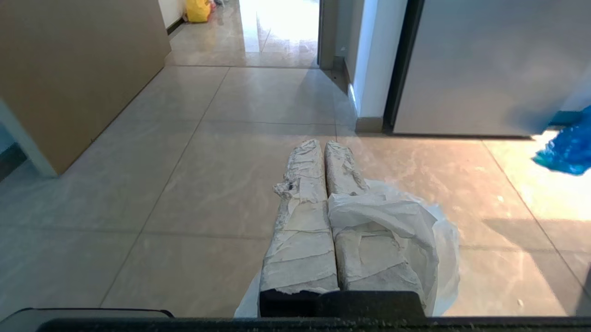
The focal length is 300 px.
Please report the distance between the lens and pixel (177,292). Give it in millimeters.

777mm

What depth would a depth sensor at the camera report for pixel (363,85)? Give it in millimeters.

1217mm

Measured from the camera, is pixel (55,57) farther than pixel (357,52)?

no

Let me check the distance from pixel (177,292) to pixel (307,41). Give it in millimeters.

1979mm

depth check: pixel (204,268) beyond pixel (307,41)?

no

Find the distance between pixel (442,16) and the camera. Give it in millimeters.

979mm

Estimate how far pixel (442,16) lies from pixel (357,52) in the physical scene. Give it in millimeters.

461mm

